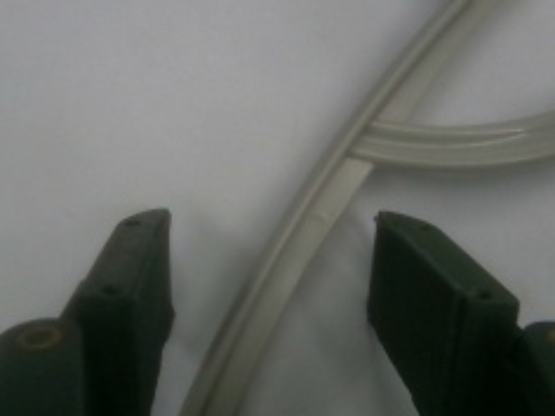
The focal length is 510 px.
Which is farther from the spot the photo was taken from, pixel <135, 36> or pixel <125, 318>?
pixel <135, 36>
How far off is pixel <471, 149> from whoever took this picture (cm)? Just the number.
11.2
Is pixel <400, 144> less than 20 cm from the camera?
yes
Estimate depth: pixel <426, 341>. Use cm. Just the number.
7.5
